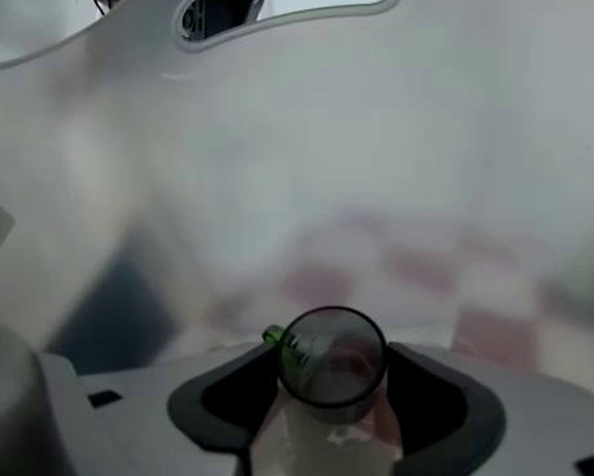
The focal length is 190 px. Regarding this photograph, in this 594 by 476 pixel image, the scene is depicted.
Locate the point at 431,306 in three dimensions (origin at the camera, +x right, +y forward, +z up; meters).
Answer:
(0.148, 0.175, -0.077)

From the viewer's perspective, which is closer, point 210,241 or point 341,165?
point 341,165

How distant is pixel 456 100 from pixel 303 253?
11.45 inches

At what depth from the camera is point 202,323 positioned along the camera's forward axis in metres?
0.25

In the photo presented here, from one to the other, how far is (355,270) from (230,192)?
194 mm

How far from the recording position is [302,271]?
0.23 m

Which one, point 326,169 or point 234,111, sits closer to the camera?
point 326,169

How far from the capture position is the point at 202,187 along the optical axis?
0.897ft

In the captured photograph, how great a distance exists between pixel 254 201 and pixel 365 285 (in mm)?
174

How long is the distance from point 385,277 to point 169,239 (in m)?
0.32

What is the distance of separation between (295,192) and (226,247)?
0.388 feet

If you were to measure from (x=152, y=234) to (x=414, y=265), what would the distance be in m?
0.39

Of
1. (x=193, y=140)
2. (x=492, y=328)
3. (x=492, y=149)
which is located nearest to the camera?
(x=492, y=328)

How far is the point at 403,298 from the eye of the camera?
18.8 centimetres

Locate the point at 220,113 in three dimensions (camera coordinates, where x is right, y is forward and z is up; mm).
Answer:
(-119, 260, 184)

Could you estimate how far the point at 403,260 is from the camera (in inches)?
7.77

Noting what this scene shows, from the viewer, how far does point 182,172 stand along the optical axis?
11.17 inches

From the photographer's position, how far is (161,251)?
288 mm

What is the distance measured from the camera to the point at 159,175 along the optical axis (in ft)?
0.97

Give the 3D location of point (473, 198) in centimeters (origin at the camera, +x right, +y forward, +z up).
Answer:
(21.4, 17.6, 5.3)

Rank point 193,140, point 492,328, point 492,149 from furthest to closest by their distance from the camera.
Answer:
1. point 193,140
2. point 492,149
3. point 492,328

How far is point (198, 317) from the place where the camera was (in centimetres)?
25.6
